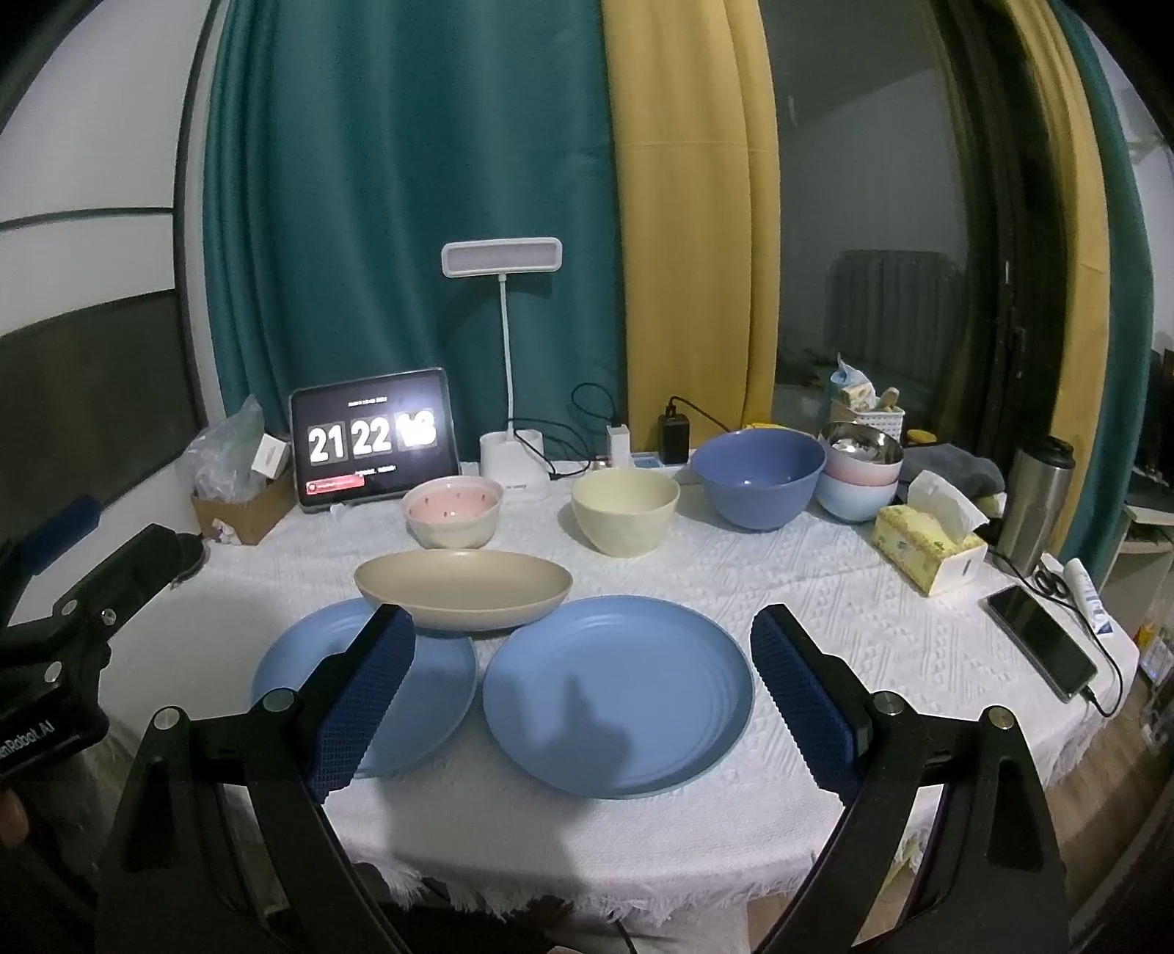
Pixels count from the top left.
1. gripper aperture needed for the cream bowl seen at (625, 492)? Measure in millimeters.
Maybe 102 mm.
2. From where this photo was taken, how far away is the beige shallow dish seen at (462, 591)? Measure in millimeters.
It's 412 mm away.
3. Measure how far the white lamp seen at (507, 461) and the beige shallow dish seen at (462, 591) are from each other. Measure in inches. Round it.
Roughly 10 in in a straight line.
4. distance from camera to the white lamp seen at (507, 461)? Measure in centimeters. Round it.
The depth is 63 cm.
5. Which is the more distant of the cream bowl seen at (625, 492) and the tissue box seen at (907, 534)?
It would be the cream bowl.
